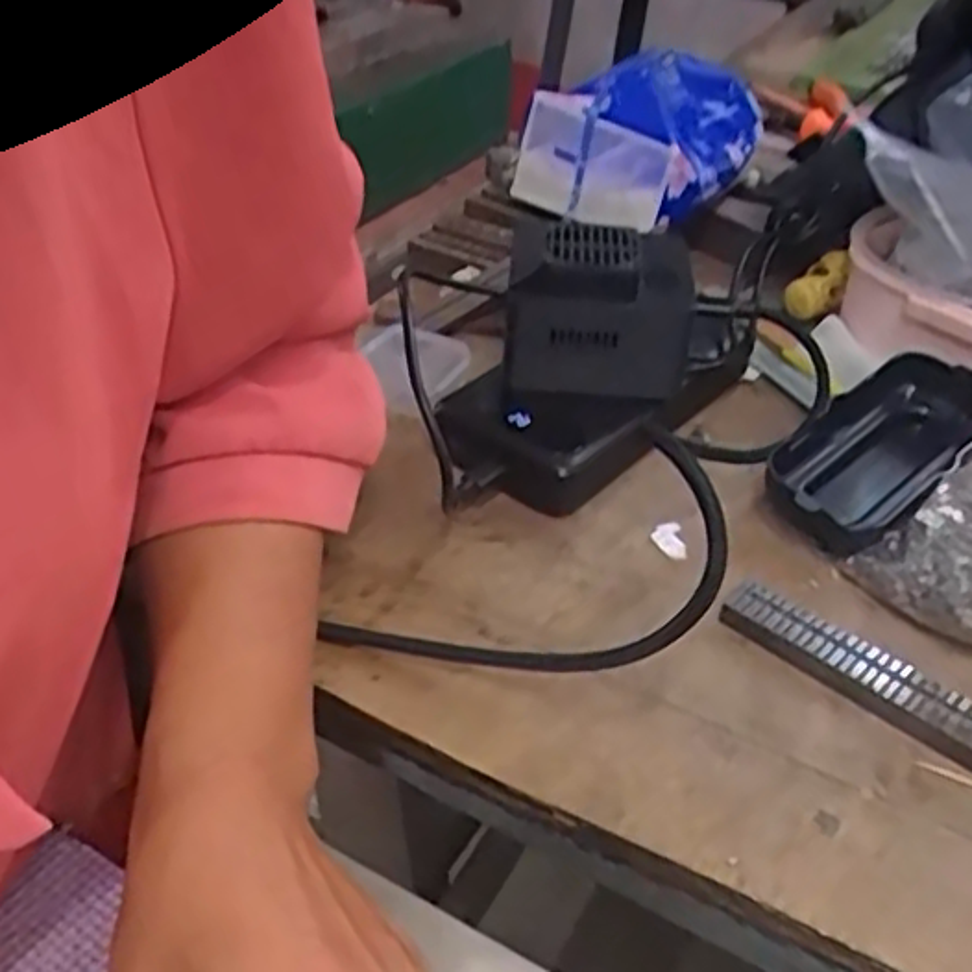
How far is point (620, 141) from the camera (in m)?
0.54
